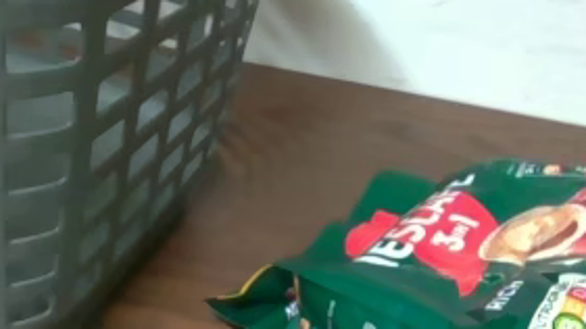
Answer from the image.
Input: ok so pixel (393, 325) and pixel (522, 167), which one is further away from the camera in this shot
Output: Pixel (522, 167)
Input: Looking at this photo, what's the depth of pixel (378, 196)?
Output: Roughly 444 millimetres
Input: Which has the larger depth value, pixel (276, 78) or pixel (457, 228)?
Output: Pixel (276, 78)
